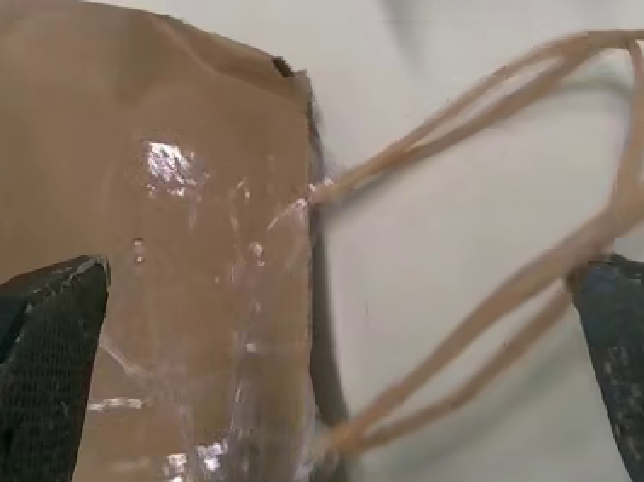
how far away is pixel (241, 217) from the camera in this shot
6.5 in
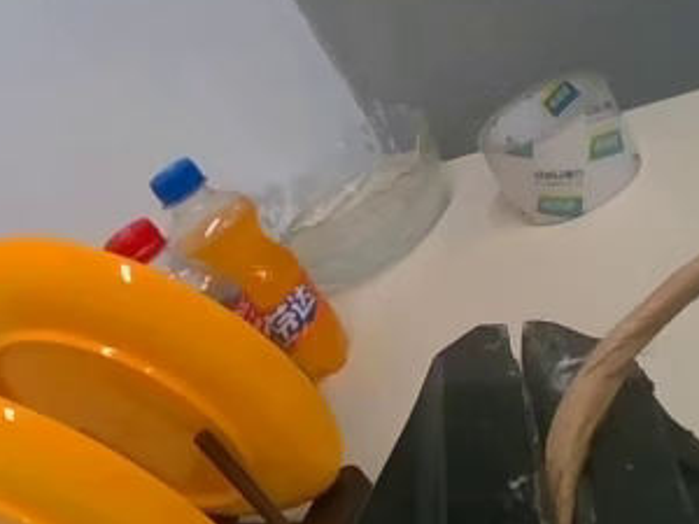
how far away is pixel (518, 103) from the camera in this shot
23.3 in
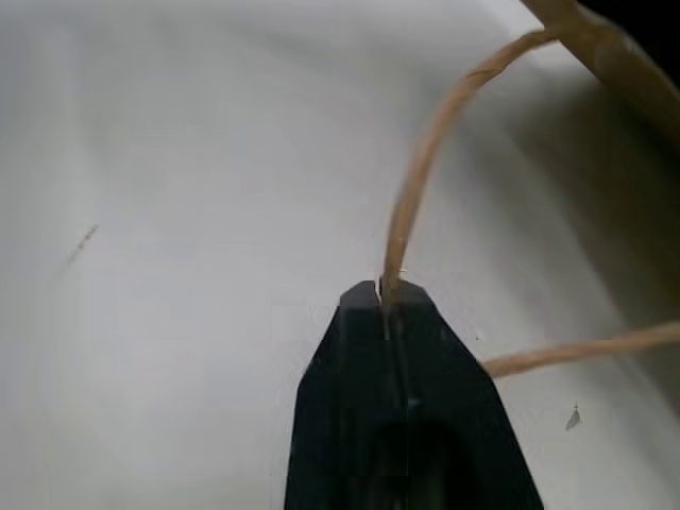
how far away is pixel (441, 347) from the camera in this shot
2.7 in
